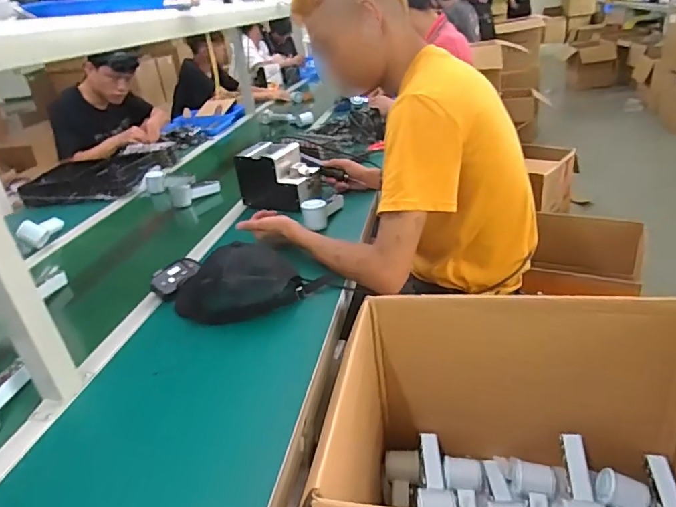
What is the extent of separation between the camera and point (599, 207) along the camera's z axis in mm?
2556

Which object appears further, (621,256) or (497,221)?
(621,256)

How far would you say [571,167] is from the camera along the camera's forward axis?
2362 mm

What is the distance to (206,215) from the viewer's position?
145.9 centimetres

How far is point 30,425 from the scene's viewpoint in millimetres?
667

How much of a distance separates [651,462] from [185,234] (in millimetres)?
1199

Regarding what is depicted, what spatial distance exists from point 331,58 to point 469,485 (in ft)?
2.603

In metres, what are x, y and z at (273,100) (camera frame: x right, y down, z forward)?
(-0.373, -0.876, 2.784)

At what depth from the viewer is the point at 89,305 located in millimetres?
1083

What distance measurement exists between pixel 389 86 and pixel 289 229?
342 millimetres

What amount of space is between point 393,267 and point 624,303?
1.171 feet

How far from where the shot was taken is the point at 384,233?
2.757 ft

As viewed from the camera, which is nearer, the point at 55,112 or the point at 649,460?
the point at 649,460

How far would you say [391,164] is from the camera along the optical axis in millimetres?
820

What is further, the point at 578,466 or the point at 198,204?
the point at 198,204

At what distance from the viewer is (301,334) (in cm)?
85.1

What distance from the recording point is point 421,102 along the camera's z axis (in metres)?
0.773

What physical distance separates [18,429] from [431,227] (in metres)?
0.756

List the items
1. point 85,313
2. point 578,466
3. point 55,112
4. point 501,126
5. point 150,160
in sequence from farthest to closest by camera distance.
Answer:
1. point 55,112
2. point 150,160
3. point 85,313
4. point 501,126
5. point 578,466

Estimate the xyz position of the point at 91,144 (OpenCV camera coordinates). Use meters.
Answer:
(-1.029, -0.455, 2.015)

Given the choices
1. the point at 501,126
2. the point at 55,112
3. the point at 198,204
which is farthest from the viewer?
the point at 55,112

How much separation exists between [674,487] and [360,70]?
0.855 m

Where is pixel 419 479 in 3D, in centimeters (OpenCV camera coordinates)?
(13.8, 38.3, 83.1)
